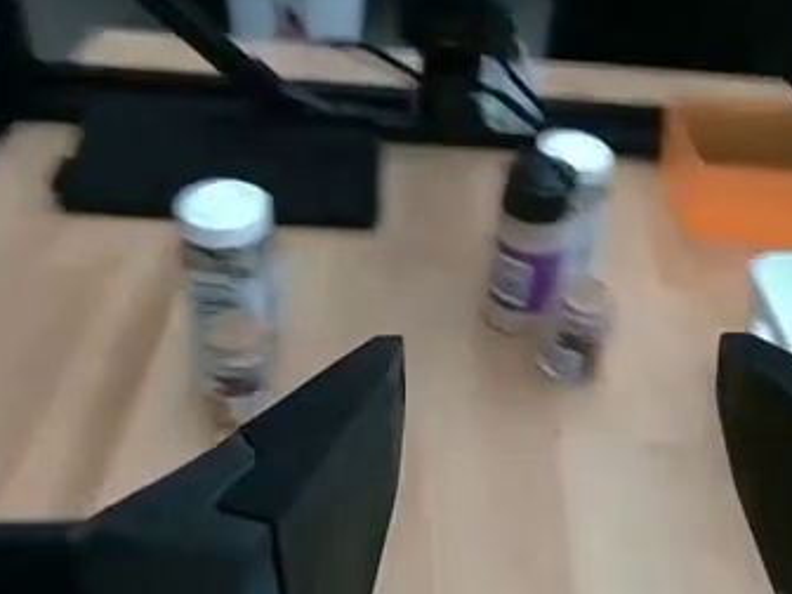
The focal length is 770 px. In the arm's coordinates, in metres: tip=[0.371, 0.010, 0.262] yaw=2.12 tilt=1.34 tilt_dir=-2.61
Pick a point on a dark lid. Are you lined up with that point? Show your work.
Dark lid: at (540, 180)
Spot straight below the gripper: below the image
Error right in the image ~ 0.030 m
Error up in the image ~ 0.302 m
Image right, in the arm's axes = (cos(yaw), sin(yaw)) = (cos(2.12), sin(2.12)) = (-0.522, 0.853)
Image up, in the arm's axes = (-sin(yaw), cos(yaw)) = (-0.853, -0.522)
Move = error right * image right + error up * image up = 0.030 * (-0.522, 0.853) + 0.302 * (-0.853, -0.522) = (-0.273, -0.132) m
Target = tip + move = (0.371, 0.010) + (-0.273, -0.132) = (0.098, -0.122) m
Length of the move = sqrt((-0.273)**2 + (-0.132)**2) = 0.303 m
Lined up (within 0.02 m)? 0.303 >= 0.02, so no
